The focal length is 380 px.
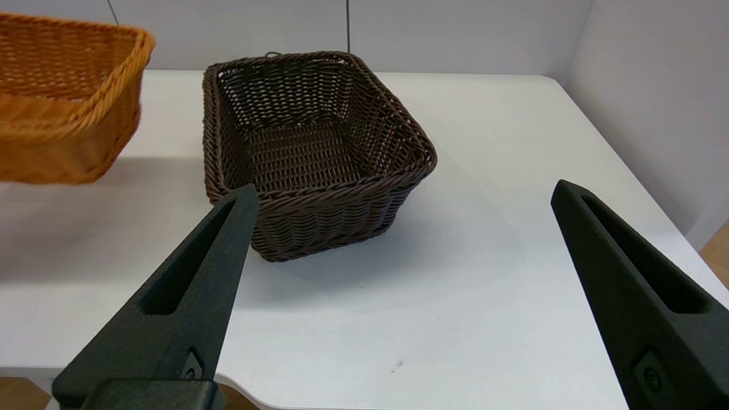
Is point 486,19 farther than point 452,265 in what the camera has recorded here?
Yes

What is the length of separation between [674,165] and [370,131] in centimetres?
36.5

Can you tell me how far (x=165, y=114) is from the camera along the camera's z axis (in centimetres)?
60.3

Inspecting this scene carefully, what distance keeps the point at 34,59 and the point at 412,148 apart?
1.327 ft

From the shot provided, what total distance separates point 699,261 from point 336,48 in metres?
0.61

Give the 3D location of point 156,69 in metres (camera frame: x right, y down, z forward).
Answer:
(-0.402, -0.262, 0.746)

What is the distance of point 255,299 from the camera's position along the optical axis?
1.069 ft

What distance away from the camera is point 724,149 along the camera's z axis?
387 mm

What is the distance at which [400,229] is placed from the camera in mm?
394

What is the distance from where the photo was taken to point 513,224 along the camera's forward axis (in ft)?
1.31

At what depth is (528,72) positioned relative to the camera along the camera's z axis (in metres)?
0.72

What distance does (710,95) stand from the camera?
1.330ft

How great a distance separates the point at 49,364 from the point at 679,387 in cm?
36.8

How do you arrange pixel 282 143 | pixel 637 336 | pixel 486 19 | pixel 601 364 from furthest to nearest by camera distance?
pixel 486 19 → pixel 282 143 → pixel 601 364 → pixel 637 336

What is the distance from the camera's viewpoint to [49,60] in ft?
1.33

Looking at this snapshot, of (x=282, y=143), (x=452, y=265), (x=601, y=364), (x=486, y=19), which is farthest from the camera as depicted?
(x=486, y=19)

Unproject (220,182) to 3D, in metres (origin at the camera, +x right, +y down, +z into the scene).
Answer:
(-0.120, -0.019, 0.323)

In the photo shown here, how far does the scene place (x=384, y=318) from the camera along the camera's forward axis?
0.31 m

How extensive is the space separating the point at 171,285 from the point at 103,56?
1.404 ft

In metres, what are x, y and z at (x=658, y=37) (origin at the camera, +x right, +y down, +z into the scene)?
(0.375, -0.214, 0.484)

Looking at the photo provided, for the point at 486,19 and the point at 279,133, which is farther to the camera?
the point at 486,19

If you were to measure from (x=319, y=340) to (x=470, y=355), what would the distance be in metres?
0.12

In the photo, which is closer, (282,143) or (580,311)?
(580,311)
